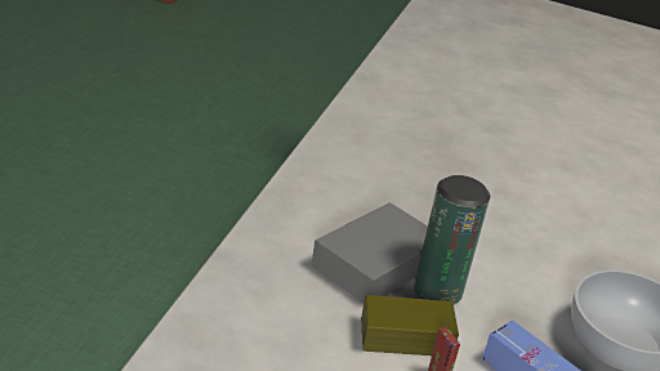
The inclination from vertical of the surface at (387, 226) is 90 deg.
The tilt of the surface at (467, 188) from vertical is 90 deg.
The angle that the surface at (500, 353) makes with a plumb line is 0 deg.
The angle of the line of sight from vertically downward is 57 deg.
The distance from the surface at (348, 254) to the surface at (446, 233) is 10.9 cm.
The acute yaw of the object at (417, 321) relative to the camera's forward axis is 85 deg.
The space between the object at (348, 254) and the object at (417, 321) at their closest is 1.8 cm.
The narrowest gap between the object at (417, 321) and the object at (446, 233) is 2.4 cm.
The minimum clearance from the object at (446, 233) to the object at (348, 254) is 0.5 cm.
